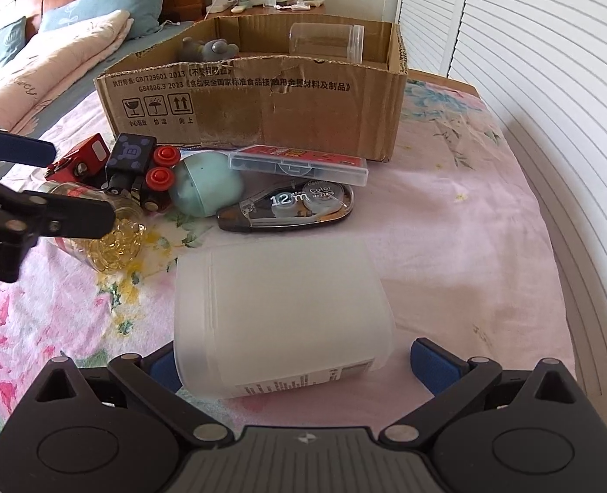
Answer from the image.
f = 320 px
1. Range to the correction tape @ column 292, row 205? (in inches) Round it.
8
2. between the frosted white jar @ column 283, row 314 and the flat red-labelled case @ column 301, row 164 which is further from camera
flat red-labelled case
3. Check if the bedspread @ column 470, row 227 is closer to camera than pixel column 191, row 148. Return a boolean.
true
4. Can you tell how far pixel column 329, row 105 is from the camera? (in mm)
206
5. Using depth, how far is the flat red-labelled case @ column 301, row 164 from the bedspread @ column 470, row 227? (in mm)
119
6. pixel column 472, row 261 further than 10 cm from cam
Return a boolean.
true
